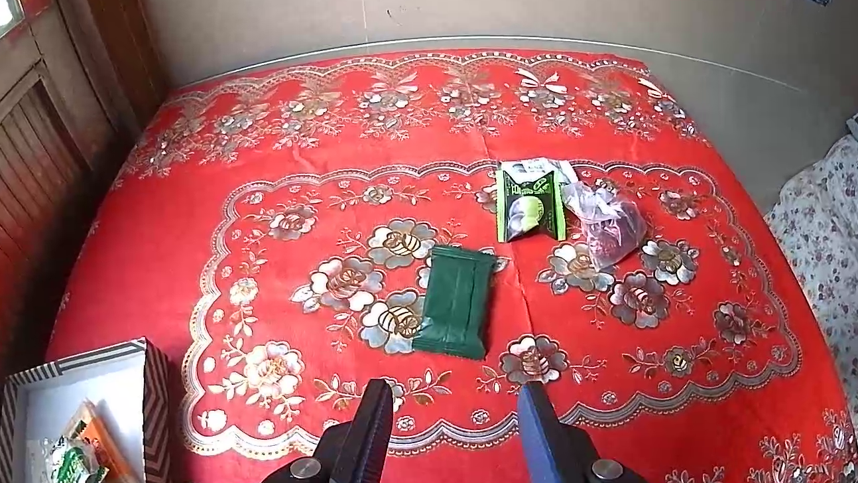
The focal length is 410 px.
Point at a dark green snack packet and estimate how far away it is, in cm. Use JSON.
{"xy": [457, 302], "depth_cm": 31.1}
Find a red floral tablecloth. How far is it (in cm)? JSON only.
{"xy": [691, 427], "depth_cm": 26.8}
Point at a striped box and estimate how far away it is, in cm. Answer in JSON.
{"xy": [154, 414], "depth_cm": 23.5}
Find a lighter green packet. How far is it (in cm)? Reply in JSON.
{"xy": [530, 203], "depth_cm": 33.3}
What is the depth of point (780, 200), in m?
1.03
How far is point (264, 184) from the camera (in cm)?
39.0
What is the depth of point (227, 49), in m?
0.52
